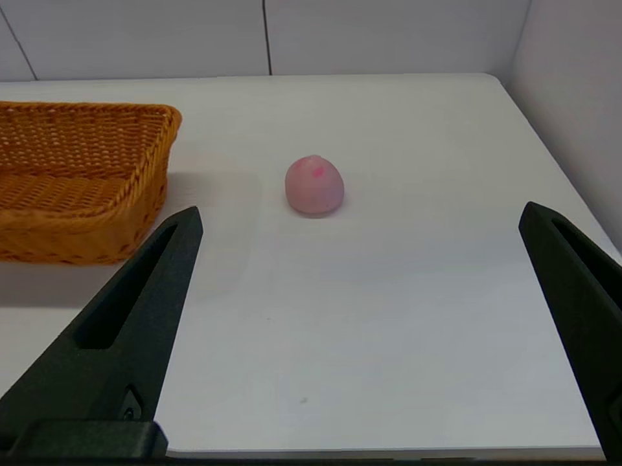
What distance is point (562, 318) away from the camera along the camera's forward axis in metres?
0.100

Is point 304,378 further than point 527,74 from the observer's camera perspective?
No

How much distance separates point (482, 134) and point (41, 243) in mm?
496

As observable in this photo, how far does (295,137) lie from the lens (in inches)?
21.06

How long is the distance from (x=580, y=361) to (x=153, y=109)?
1.432ft

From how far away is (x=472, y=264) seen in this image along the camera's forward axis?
0.373 m

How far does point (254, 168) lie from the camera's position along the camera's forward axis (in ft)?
1.601

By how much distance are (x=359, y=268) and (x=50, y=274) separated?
0.909 ft

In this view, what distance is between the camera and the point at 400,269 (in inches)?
14.59

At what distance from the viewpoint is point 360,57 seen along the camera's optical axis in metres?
0.649

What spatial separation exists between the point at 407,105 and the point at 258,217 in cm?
29.9

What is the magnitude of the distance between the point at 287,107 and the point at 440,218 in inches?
11.47

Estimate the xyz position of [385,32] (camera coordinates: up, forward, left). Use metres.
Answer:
(0.300, 0.620, -0.111)

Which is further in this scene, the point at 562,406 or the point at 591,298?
the point at 562,406

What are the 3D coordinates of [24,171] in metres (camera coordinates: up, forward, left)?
(0.071, 0.486, 0.328)

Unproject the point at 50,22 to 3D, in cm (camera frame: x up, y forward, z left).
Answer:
(31.0, 62.3, 38.4)

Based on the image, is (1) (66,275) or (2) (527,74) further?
(2) (527,74)

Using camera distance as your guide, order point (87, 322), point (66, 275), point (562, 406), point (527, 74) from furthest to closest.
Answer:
point (527, 74) → point (66, 275) → point (562, 406) → point (87, 322)

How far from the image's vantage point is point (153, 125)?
441 millimetres

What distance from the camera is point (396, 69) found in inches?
26.09

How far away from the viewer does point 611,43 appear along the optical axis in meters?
0.414

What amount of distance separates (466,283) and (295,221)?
0.172m

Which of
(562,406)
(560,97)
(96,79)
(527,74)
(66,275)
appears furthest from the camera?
(96,79)
